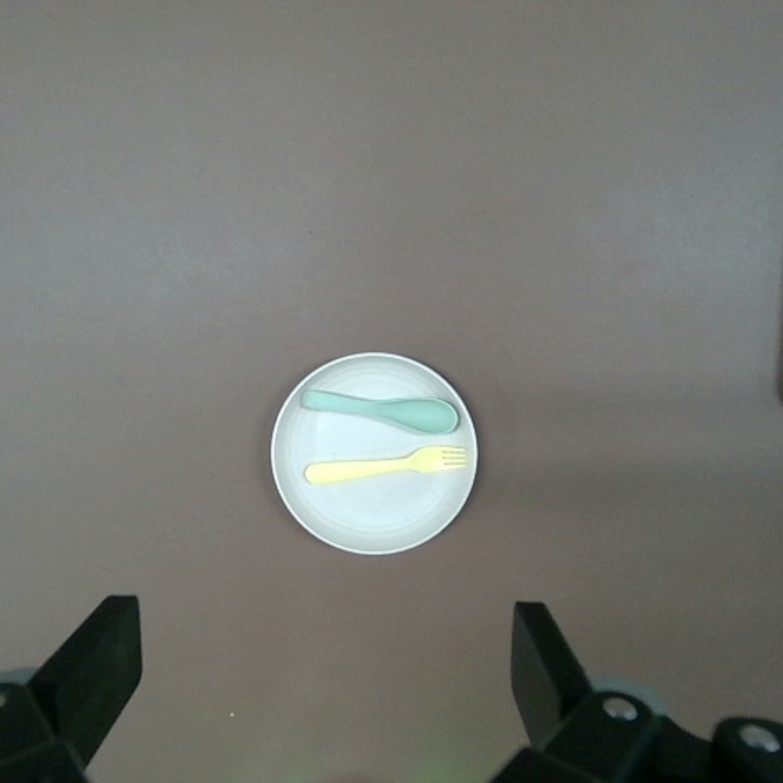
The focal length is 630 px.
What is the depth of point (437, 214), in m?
0.600
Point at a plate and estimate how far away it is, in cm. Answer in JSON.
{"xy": [382, 514], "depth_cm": 63.5}
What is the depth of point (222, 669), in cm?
66.3
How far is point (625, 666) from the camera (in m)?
0.653
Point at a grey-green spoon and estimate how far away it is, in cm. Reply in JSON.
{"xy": [421, 415], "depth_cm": 61.4}
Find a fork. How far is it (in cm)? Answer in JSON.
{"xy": [433, 457], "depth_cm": 62.3}
